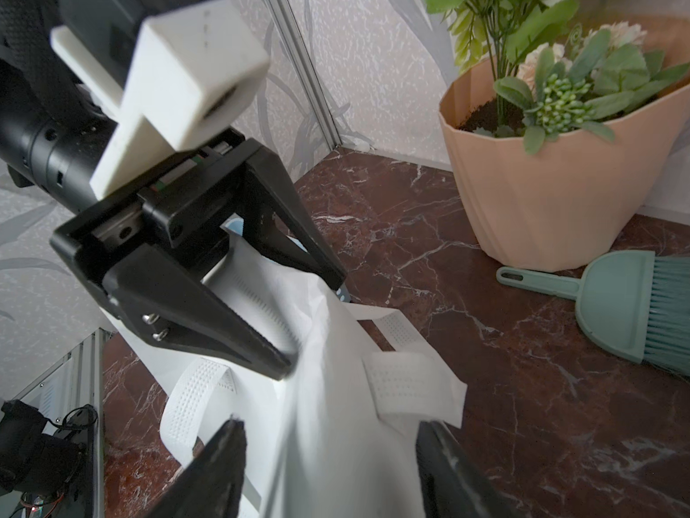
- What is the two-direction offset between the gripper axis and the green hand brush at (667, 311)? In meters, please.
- Right by 0.309 meters and down by 0.074 meters
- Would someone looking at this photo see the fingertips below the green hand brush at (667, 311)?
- Yes
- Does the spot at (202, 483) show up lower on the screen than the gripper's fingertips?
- Yes
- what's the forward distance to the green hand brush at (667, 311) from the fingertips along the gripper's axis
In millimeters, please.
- 168 millimeters
